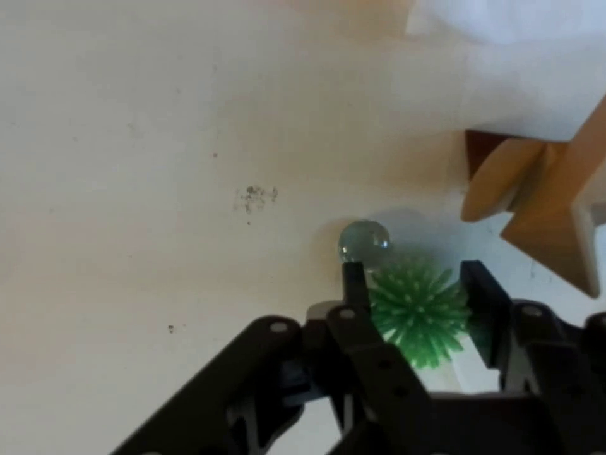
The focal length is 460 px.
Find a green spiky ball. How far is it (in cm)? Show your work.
Pixel: (420, 311)
Edges: (392, 262), (449, 359)
Size in the image = sqrt((449 - 392)**2 + (359 - 262)**2) = 113 px
Real size ~ 3.9 cm
Depth = focal length * real size / size in the image = 460 * 3.9 / 113 = 15.9 cm
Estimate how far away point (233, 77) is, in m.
0.15
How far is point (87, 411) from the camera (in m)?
0.19
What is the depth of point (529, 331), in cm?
11.5
